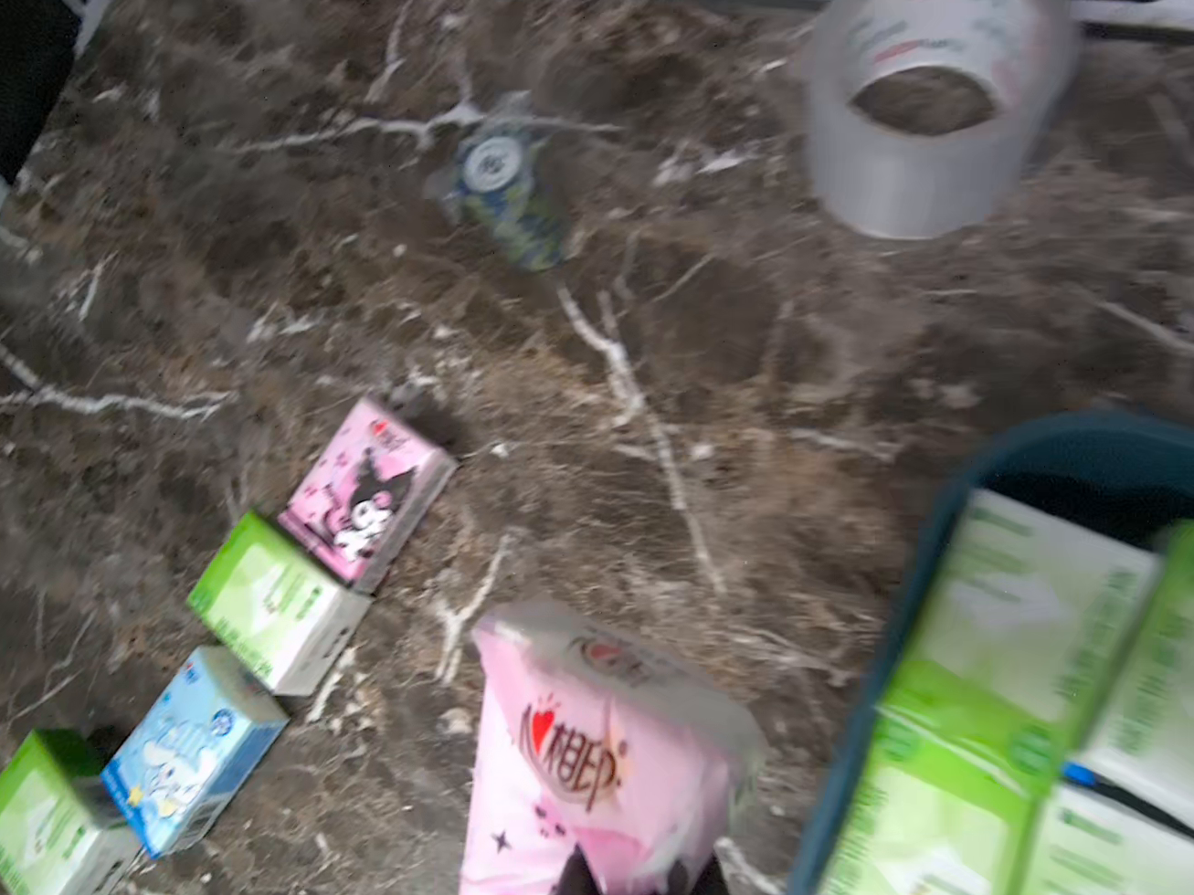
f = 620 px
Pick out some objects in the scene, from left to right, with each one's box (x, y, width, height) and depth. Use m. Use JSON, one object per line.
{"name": "blue tissue pack", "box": [103, 647, 185, 211], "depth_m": 0.280}
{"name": "green tissue pack", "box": [189, 513, 181, 183], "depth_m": 0.282}
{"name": "green tissue pack", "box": [891, 490, 266, 305], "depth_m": 0.181}

